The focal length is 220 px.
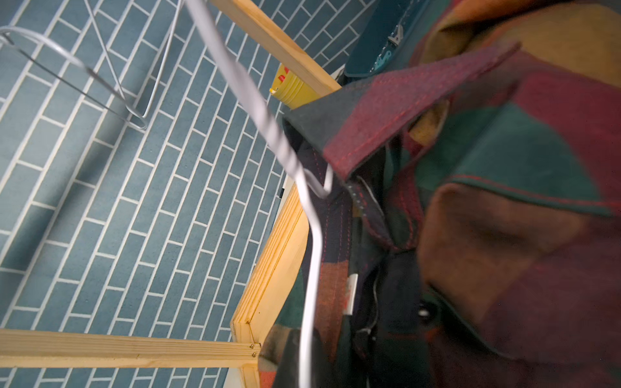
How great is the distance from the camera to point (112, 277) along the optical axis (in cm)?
49.2

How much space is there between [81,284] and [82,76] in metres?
0.418

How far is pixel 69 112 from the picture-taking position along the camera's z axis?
0.456 m

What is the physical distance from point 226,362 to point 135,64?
660mm

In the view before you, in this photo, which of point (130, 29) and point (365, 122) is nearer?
point (365, 122)

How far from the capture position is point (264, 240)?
691 millimetres

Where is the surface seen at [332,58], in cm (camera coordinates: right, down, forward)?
(9.4, -44.7, 69.5)

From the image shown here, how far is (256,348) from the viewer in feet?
1.603

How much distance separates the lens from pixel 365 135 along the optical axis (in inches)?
3.23

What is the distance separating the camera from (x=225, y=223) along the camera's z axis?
62.6 centimetres

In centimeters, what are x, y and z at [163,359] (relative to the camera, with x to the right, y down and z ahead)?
(-24.0, 24.3, 37.1)

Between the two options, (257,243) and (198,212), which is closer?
(198,212)

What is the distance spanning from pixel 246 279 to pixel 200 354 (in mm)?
256

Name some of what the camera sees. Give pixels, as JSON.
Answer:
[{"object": "wire hanger", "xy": [314, 256]}]

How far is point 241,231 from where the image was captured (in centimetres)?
65.0

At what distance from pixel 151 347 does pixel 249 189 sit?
41.1 cm

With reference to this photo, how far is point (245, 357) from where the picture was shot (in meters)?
0.457

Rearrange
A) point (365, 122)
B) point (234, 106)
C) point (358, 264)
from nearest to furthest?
point (365, 122), point (358, 264), point (234, 106)
